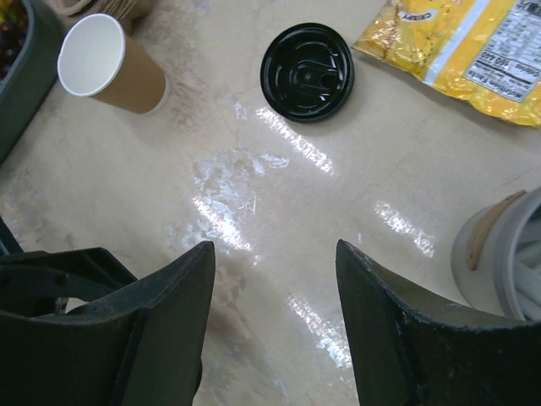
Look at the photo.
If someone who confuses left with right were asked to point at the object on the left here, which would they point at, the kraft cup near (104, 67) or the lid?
The lid.
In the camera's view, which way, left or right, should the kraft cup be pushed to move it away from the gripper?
Left.
